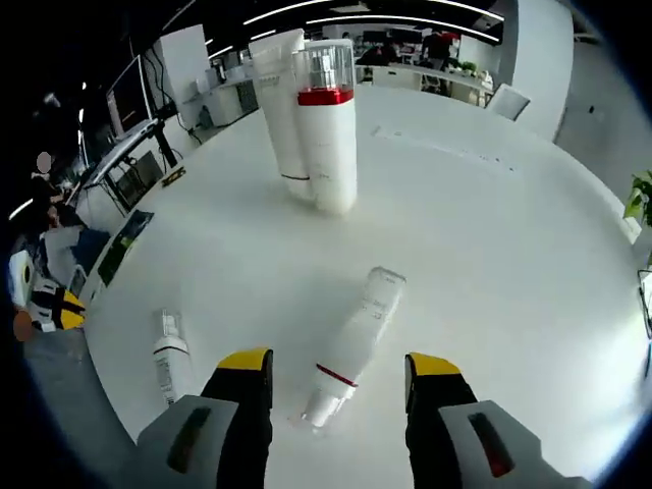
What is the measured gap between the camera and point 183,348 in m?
0.13

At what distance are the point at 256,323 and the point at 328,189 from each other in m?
0.13

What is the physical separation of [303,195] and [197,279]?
14.8 cm

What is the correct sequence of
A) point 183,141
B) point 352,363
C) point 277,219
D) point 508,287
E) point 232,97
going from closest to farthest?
point 352,363 → point 508,287 → point 277,219 → point 183,141 → point 232,97

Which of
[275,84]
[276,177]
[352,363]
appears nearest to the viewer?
[352,363]

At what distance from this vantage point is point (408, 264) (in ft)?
0.61

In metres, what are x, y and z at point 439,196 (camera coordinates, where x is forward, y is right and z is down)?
(0.238, 0.123, -0.073)

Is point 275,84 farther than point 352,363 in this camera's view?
Yes

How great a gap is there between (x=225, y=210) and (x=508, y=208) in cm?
38.1

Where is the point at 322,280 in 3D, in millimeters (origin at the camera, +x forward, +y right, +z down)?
(181, -14, 21)

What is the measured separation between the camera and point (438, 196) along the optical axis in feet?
0.78

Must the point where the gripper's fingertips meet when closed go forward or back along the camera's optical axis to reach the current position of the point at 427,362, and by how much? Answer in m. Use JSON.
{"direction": "back", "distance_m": 0.038}

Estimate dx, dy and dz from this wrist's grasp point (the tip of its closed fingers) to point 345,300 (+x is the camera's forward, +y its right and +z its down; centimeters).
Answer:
(4.2, -0.6, -2.0)

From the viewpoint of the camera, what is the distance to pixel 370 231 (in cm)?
21.0

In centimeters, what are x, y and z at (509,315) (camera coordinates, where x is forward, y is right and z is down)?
(14.6, 15.5, 5.4)

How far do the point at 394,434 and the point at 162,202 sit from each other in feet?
1.52

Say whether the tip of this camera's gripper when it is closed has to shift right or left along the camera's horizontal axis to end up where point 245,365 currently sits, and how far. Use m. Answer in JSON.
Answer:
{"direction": "left", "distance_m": 0.054}

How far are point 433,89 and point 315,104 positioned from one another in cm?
409.6

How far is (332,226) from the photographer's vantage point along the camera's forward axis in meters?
0.22

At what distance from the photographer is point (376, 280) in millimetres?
145

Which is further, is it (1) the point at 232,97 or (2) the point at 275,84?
(1) the point at 232,97

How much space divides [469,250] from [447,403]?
0.17 metres

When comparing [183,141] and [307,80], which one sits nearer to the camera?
[307,80]

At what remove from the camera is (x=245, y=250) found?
206 mm

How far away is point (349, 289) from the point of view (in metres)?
0.17

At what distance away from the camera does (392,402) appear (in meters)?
0.12

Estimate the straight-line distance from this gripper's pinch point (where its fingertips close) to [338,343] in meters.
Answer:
0.01
